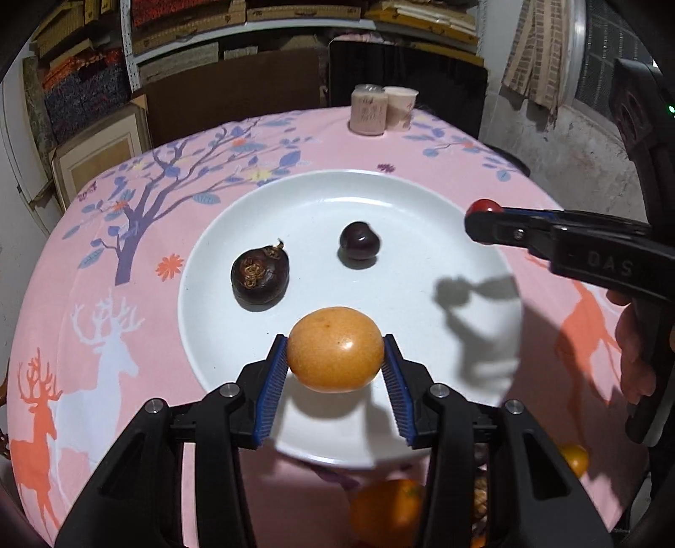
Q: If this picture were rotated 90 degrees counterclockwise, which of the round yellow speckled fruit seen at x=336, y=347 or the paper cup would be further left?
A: the paper cup
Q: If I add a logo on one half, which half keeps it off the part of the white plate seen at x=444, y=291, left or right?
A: left
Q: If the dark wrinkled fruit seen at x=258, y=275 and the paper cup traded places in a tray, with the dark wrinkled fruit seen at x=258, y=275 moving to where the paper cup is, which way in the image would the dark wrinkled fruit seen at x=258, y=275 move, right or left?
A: right
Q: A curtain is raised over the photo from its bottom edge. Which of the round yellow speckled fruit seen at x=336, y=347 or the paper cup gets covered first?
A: the round yellow speckled fruit
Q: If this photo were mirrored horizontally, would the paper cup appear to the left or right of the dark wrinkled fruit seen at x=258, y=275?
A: left
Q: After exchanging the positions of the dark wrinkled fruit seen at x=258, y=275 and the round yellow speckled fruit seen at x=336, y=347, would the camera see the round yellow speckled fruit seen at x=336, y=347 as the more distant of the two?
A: yes
